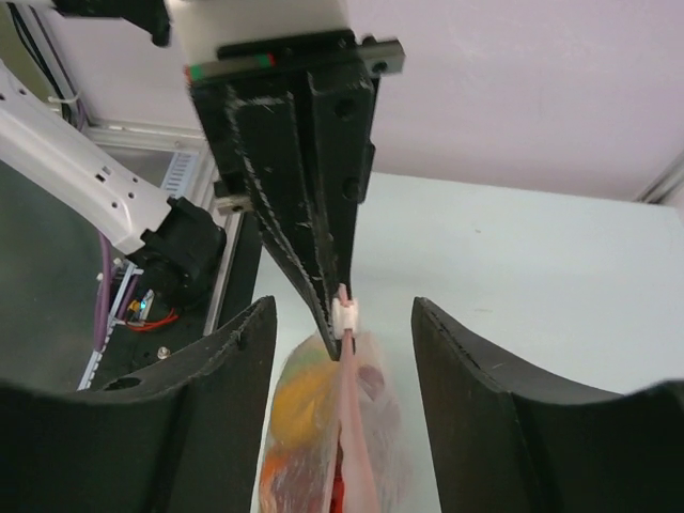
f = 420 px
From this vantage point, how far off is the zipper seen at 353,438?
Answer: 167 millimeters
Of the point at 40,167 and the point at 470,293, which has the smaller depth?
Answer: the point at 40,167
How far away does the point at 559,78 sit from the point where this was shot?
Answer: 603 millimeters
